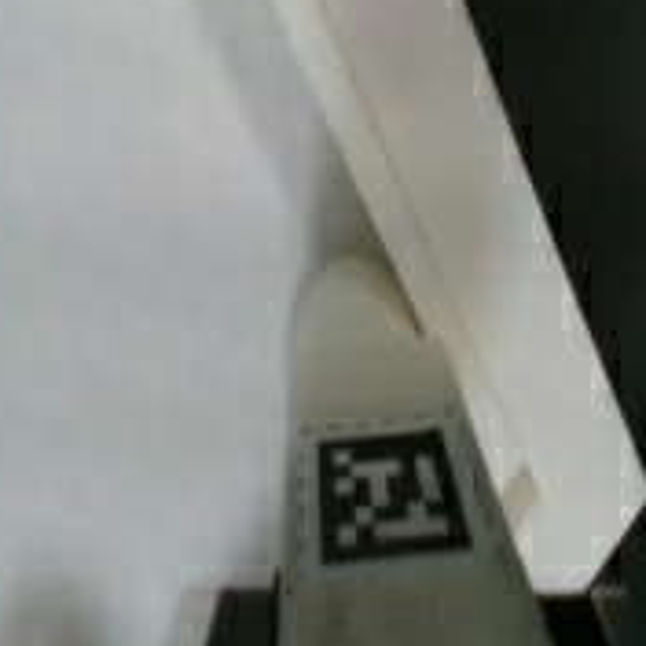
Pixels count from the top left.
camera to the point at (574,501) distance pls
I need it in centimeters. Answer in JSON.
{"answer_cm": 13.2}
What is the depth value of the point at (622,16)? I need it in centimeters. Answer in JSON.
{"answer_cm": 13.9}
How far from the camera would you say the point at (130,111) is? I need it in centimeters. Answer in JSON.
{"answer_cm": 13.4}
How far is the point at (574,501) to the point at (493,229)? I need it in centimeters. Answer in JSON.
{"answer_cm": 4.4}
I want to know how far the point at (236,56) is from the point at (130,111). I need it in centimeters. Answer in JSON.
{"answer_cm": 2.5}
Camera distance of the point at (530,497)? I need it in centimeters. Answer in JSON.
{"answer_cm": 13.2}
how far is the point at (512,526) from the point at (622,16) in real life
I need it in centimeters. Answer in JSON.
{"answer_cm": 7.5}
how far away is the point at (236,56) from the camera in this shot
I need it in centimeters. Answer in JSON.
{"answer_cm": 13.4}
